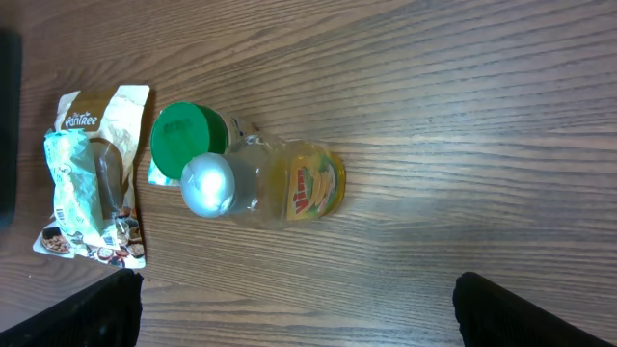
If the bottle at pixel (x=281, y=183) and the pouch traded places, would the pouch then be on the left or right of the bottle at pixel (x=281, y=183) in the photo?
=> Right
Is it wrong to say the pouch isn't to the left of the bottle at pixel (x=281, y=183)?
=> Yes
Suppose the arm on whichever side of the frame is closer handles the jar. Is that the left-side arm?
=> Yes
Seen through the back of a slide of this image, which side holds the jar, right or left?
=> Right
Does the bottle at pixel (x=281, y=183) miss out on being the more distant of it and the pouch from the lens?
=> Yes
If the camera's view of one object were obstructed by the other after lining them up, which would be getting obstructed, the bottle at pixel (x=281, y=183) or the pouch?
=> The pouch
